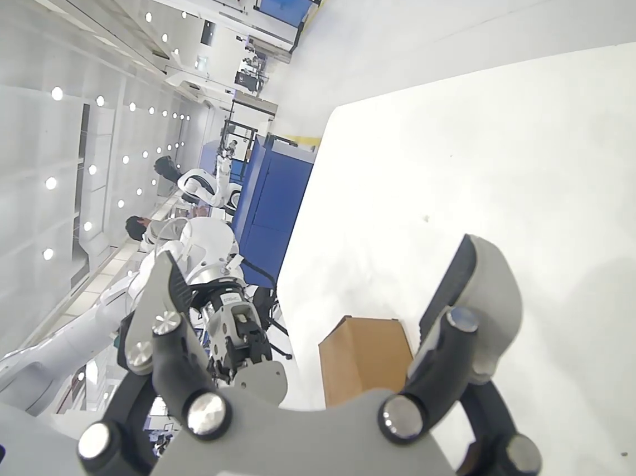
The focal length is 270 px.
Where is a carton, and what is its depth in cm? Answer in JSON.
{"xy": [365, 353], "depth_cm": 28.6}
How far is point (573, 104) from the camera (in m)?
0.21
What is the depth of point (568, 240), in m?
0.20
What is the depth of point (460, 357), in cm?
6.9
